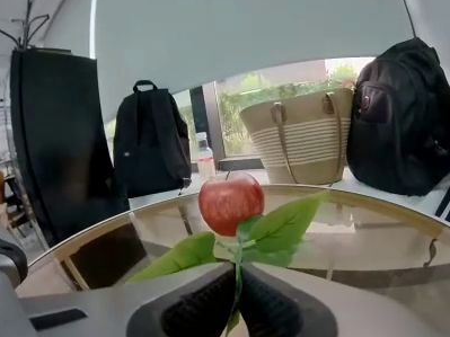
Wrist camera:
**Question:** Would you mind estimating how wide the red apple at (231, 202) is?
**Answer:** 7.7 cm.

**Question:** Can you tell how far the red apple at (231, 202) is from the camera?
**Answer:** 18.6 cm.

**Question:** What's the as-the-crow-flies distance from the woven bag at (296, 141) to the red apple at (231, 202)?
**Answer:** 36.1 cm.

